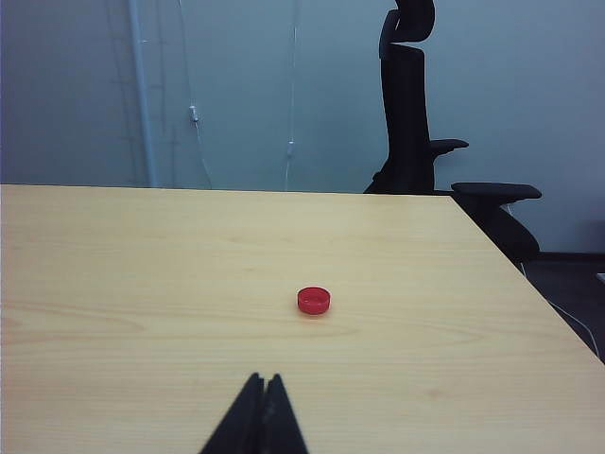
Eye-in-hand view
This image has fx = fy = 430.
the spot at (328, 64) to the black office chair at (408, 95) depth separation: 2 ft
the spot at (143, 178) depth: 6 ft
d_depth(the spot at (202, 74), the spot at (129, 364)): 5 ft
the spot at (72, 131) to the spot at (424, 287) depth separation: 5 ft
distance between the black office chair at (408, 95) and the spot at (202, 74): 3 ft
the spot at (305, 151) distance to camera: 6 ft
